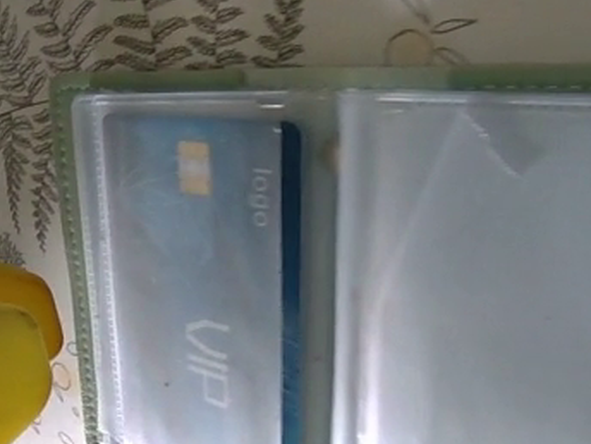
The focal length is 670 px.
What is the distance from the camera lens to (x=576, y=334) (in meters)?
0.103

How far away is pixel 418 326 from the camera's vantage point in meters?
0.117

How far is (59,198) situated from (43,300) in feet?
0.227

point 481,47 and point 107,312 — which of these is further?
point 107,312

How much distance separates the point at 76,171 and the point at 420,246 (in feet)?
0.333

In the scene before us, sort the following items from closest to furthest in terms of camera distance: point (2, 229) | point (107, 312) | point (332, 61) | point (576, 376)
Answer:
point (576, 376) < point (332, 61) < point (107, 312) < point (2, 229)

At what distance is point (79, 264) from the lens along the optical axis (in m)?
0.183

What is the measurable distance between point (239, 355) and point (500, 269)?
6.0cm

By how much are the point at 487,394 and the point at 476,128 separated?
4.4 cm

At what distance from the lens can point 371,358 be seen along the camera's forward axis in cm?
12.4

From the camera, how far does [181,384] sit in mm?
156

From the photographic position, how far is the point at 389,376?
12.2 centimetres

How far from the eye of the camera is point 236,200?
0.135 m

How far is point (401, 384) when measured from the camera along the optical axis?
0.121 metres

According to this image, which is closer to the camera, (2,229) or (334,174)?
(334,174)

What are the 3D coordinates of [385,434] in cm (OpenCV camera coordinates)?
(1.7, 4.0, 12.5)

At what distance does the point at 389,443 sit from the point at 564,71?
0.232 feet

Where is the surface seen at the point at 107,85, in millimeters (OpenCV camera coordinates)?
(-46, -33, 163)

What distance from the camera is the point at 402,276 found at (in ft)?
0.385

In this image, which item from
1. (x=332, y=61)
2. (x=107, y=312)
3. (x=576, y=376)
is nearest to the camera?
(x=576, y=376)

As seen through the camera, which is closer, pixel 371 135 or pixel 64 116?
pixel 371 135

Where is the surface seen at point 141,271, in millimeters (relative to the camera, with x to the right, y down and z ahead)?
(-36, 12, 155)

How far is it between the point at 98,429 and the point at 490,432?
126mm
